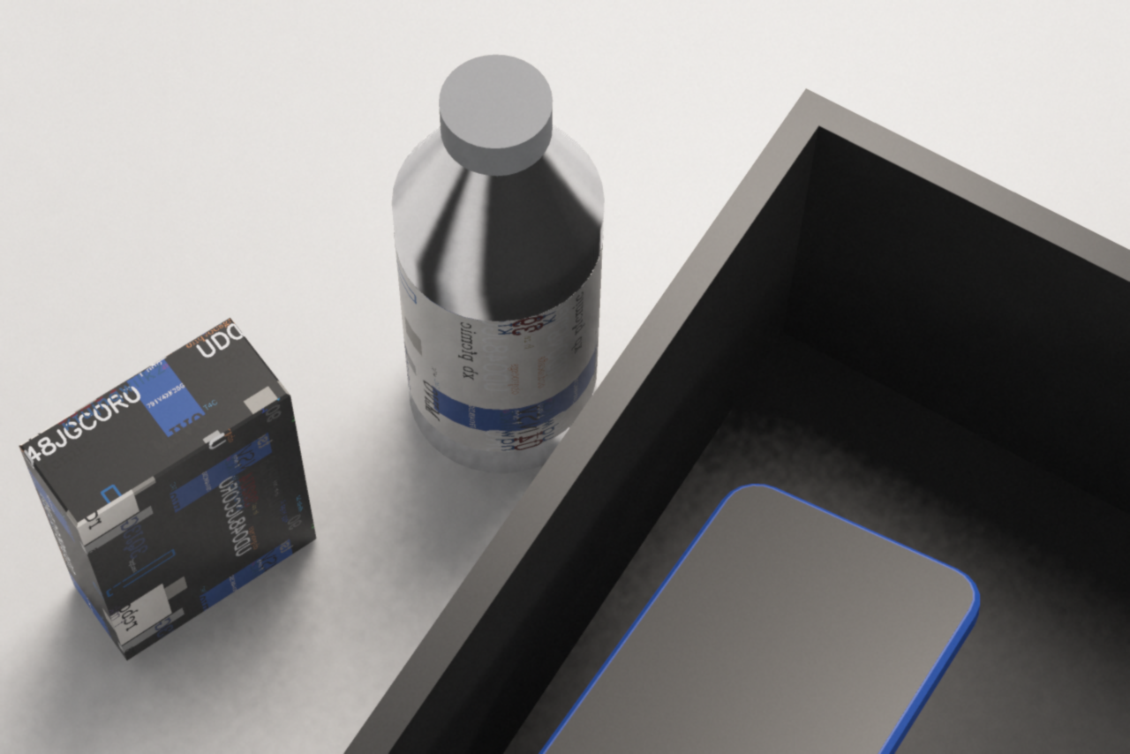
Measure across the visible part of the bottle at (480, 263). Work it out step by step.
Real size: about 5.8 cm
Endpoints: (396, 263), (601, 263)
Apparent size = 601 - 396 = 205 px
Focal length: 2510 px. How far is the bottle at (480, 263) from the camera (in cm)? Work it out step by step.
Depth = focal length * real size / apparent size = 2510 * 5.8 / 205 = 71.0 cm
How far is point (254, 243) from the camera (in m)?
0.824
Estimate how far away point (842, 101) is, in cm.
85.4
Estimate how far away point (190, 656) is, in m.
0.754
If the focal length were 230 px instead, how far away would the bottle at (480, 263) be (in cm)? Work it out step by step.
Depth = focal length * real size / apparent size = 230 * 5.8 / 205 = 6.5 cm
